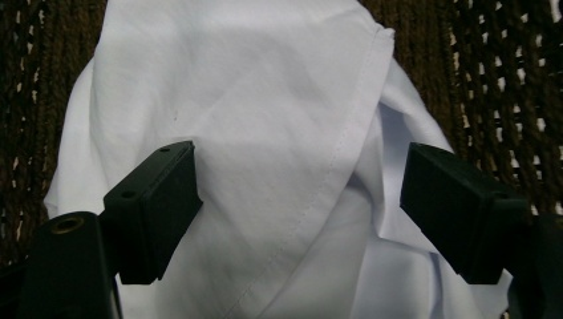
Operator: 6 inches — is point (197,291) closer than that to the camera? Return a boolean.
Robot: true
Operator: How far is point (202,68) from where the picture was taken?
Robot: approx. 3.9 inches
Operator: ok so point (31,79) and point (181,290), which one is further away from the camera in this shot
Robot: point (31,79)
